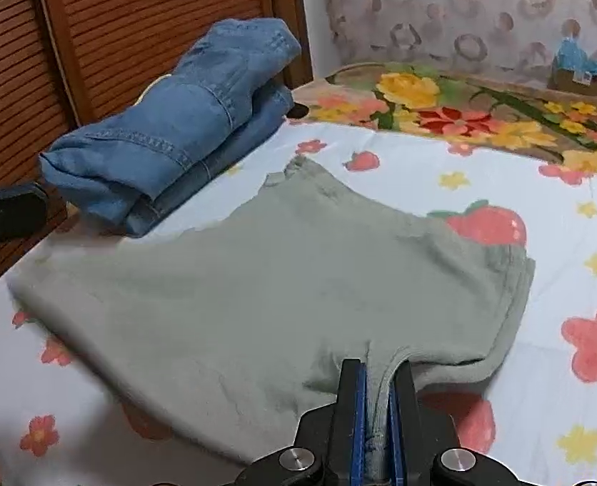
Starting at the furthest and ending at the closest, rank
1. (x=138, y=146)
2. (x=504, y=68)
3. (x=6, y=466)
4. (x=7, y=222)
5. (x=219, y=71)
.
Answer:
(x=504, y=68) → (x=219, y=71) → (x=138, y=146) → (x=6, y=466) → (x=7, y=222)

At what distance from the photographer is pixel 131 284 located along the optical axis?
287 millimetres

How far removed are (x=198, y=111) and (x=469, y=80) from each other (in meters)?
1.108

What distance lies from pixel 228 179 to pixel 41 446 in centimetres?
28.2

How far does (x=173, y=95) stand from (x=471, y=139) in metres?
0.770

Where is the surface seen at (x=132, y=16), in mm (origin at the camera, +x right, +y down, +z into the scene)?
(-370, -482, 860)

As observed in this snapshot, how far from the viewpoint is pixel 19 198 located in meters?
0.191

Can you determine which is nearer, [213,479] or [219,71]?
[213,479]

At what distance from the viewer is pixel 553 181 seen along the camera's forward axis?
36.9cm

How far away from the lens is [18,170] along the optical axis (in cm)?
74.2

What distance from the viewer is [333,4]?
6.886 feet

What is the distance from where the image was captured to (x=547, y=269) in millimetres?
287

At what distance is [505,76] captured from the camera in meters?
1.825

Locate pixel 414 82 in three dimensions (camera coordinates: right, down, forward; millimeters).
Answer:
(324, -471, 1255)

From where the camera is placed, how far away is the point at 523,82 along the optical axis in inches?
70.28

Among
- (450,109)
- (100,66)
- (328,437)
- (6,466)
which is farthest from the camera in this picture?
(450,109)

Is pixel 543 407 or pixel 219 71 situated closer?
pixel 543 407

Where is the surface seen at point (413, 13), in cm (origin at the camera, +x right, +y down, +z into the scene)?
(49.6, -107.0, 190.0)

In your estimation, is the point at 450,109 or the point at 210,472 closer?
the point at 210,472

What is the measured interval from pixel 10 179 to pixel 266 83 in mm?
567

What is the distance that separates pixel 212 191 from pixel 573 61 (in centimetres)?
176.6

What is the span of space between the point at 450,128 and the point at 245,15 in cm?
63.9

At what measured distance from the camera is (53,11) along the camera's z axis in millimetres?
693
